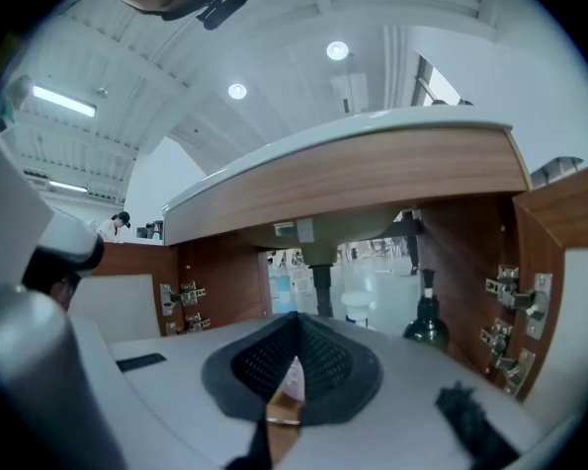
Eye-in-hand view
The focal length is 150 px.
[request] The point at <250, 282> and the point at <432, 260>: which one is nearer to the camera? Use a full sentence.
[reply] Between the point at <250, 282> and the point at <432, 260>, the one more in the foreground is the point at <432, 260>.
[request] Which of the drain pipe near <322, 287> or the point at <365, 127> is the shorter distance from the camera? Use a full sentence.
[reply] In this photo, of the drain pipe near <322, 287> and the point at <365, 127>, the one closer to the camera is the point at <365, 127>.
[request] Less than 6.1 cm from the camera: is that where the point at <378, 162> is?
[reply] no
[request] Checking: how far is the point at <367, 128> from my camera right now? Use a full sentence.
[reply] The photo places the point at <367, 128> at a depth of 11.5 cm.
